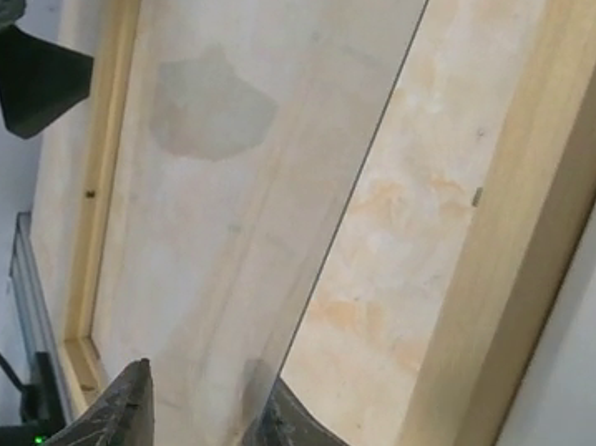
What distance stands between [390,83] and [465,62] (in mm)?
27

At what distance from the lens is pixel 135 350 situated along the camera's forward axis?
0.365 m

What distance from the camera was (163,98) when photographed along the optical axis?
35.0 centimetres

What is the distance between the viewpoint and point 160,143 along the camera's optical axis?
1.146ft

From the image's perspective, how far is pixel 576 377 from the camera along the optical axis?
13.3cm

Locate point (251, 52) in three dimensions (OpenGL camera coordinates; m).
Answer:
(-0.018, 0.062, -0.267)

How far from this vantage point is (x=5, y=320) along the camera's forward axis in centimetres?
75.8

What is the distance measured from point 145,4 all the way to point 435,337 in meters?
0.291

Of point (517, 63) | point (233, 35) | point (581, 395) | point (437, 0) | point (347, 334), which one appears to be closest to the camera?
point (581, 395)

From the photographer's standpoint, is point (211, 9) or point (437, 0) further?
point (211, 9)

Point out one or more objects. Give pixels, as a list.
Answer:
- clear pane [261, 125]

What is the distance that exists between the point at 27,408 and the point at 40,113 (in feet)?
0.820

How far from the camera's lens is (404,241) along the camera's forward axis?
0.179 metres

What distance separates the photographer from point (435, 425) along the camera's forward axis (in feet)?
0.514

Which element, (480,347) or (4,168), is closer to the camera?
(480,347)

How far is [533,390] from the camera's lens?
0.141m

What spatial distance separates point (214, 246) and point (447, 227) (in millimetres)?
137

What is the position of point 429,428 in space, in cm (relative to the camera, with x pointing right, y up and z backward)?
(2.8, -4.5, -15.8)
